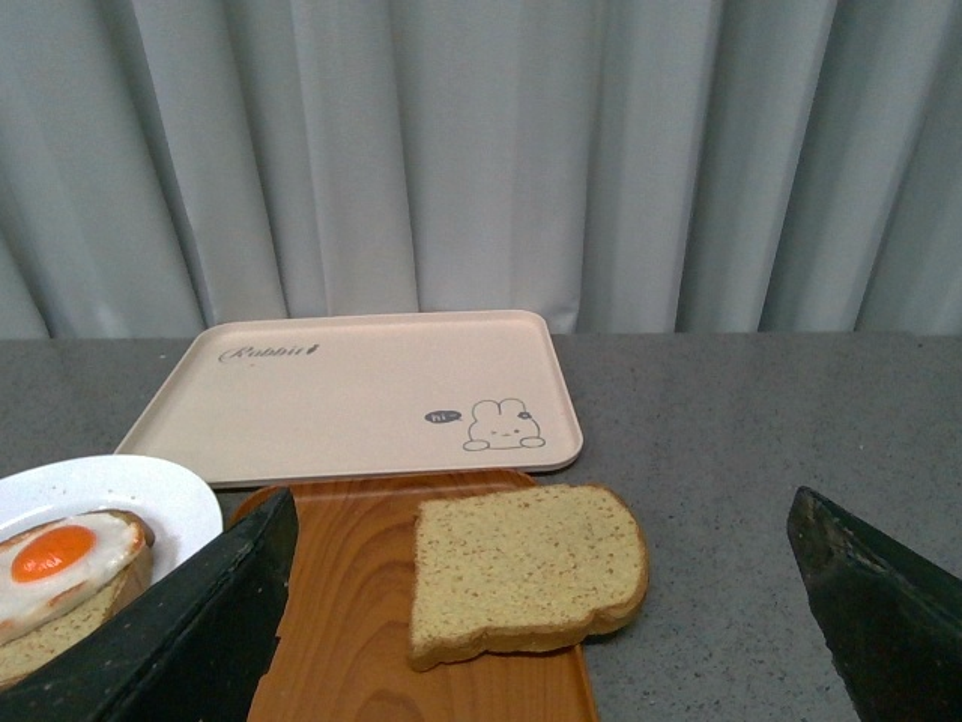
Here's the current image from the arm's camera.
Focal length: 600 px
[INFO] fingertips → the egg seen at [54, 564]: 37.0cm.
[INFO] fingertips → the wooden tray seen at [338, 668]: 28.7cm.
[INFO] fingertips → the slice seen at [529, 570]: 27.3cm.
